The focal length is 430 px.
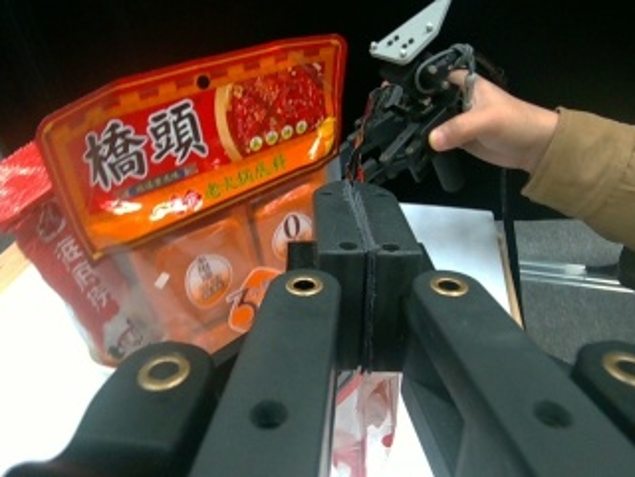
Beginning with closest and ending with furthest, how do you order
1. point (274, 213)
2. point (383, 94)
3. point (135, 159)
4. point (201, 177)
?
point (135, 159) → point (201, 177) → point (274, 213) → point (383, 94)

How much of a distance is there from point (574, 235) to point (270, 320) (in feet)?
5.934

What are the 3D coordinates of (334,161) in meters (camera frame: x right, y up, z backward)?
(0.013, 0.057, -0.320)

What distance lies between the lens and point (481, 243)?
1.561ft

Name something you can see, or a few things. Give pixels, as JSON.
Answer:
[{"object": "packet", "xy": [366, 412]}]

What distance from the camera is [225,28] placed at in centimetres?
109.5

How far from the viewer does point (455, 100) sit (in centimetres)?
36.8

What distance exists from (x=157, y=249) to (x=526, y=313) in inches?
52.81

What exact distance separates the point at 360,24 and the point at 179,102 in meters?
0.840

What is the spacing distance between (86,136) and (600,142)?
39.8 centimetres

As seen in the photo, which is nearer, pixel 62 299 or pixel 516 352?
pixel 516 352

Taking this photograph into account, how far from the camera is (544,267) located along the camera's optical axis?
1.470 metres

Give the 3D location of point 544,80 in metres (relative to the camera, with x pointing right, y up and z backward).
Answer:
(0.462, 0.321, -0.866)

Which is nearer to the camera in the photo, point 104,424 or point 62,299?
point 104,424

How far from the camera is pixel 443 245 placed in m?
0.474

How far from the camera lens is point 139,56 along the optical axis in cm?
121.0

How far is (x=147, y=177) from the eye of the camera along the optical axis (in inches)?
9.54

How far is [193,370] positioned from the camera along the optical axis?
0.061 meters
